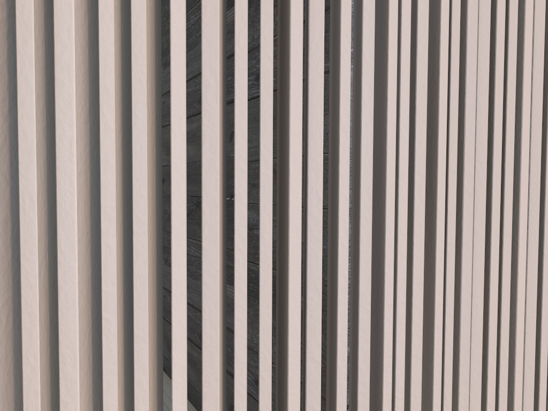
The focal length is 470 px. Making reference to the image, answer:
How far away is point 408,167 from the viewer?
1.78 feet

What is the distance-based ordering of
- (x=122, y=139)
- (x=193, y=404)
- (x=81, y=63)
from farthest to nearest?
(x=193, y=404), (x=122, y=139), (x=81, y=63)

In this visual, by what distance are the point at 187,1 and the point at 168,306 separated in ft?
4.79

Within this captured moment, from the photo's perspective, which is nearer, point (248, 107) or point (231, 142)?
point (248, 107)

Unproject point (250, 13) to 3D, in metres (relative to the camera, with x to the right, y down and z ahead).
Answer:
(-0.08, -0.64, 1.57)

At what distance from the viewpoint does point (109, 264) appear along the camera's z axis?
386 mm

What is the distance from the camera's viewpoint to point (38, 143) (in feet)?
1.18

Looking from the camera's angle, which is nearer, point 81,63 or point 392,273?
point 81,63

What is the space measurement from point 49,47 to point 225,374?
0.35m

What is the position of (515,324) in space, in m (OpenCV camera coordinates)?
(0.34, 0.17, 0.66)

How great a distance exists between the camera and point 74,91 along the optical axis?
1.20 ft

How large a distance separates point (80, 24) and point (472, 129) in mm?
461

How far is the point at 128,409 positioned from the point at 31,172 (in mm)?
227

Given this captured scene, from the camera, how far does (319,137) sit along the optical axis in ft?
1.58

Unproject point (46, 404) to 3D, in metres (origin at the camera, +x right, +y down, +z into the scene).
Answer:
(-0.18, 0.16, 0.38)

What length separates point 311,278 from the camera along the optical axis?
1.60 feet

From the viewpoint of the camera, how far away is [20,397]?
39 centimetres

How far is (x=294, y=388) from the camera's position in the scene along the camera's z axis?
479mm

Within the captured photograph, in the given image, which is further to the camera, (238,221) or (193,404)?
(193,404)

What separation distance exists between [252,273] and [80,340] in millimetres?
1219

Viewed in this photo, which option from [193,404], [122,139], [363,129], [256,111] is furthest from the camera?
[193,404]

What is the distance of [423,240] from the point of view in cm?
56

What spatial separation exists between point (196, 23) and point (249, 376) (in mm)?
1423
